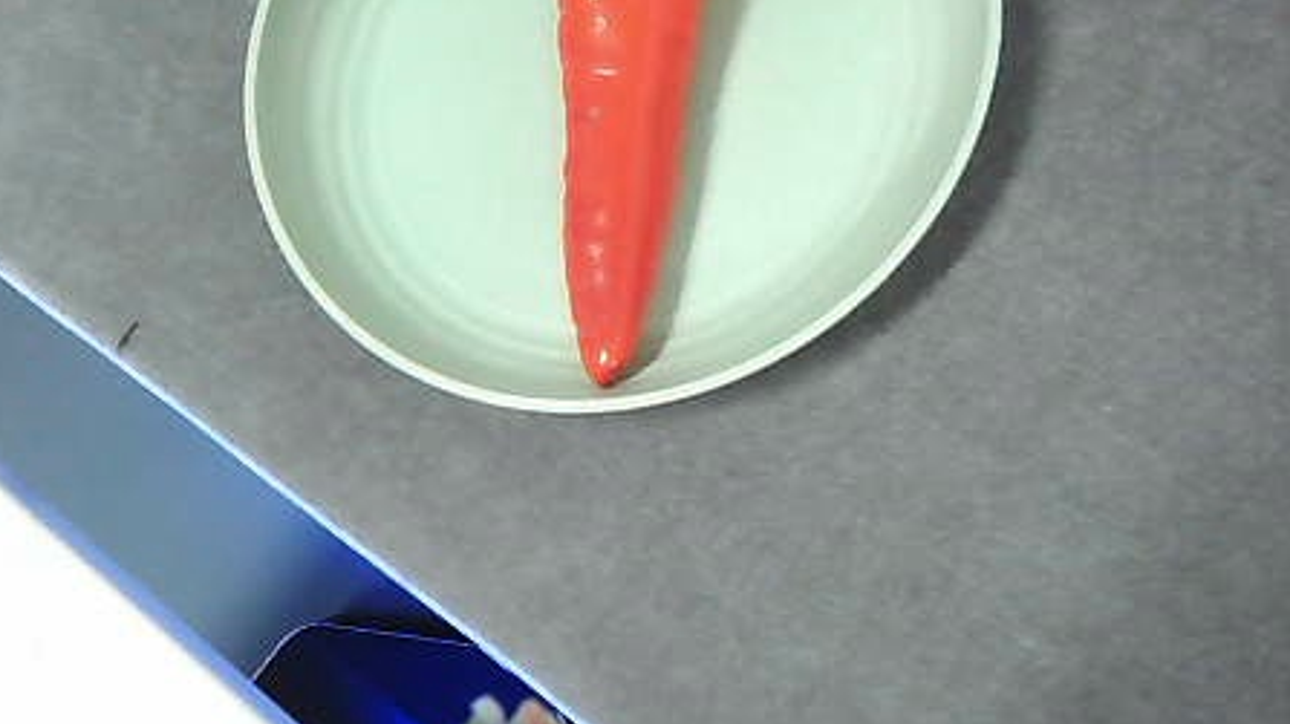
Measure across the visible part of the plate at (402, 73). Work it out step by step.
True size ≈ 19.6 cm
Edge pixels: (246, 109), (985, 109)
Size in the image = 985 − 246 = 739 px
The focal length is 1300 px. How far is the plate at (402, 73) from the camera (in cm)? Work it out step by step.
Distance from the camera = focal length × true size / size in the image = 1300 × 19.6 / 739 = 34.5 cm
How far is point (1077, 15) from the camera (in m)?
0.336
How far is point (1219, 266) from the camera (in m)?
0.314
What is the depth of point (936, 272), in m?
0.333
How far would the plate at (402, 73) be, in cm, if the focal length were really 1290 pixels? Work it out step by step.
Distance from the camera = focal length × true size / size in the image = 1290 × 19.6 / 739 = 34.2 cm
